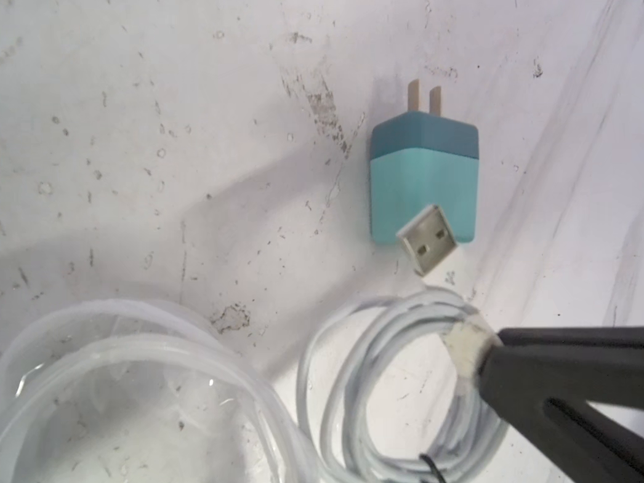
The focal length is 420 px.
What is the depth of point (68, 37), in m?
0.120
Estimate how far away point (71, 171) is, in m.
0.121
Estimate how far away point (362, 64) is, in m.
0.175
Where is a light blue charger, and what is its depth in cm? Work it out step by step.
Position in the image: (425, 147)
Opposite edges: (370, 161), (478, 161)
Size in the image = 478 - 370 = 108 px
Actual size ≈ 4.4 cm
Depth = focal length * actual size / size in the image = 420 * 4.4 / 108 = 17.1 cm
